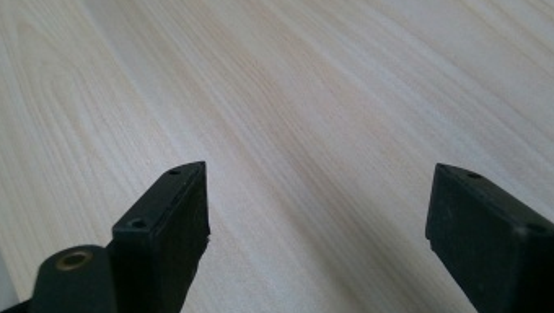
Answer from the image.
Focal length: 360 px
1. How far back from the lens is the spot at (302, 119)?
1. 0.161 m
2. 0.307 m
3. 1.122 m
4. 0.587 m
1
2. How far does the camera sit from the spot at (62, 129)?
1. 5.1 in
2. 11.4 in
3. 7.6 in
3
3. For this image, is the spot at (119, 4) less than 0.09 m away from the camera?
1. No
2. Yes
1
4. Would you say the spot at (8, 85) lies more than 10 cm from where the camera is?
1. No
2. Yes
2
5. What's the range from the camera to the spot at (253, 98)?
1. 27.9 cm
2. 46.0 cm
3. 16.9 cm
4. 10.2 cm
3
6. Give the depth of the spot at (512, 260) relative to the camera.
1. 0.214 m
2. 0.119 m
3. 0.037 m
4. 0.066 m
4
